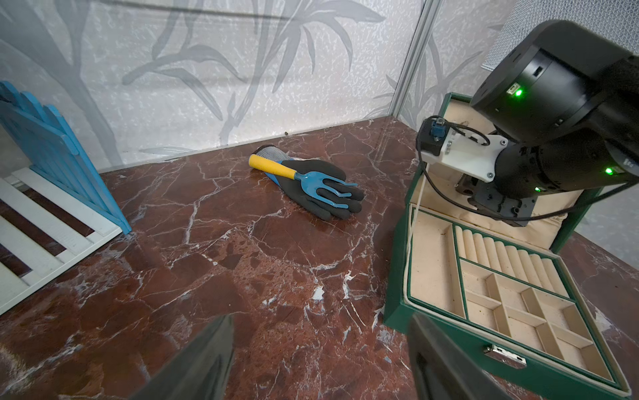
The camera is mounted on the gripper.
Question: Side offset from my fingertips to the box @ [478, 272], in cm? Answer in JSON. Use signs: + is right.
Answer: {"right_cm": 21.7}

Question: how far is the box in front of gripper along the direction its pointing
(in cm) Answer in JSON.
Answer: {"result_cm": 16.6}

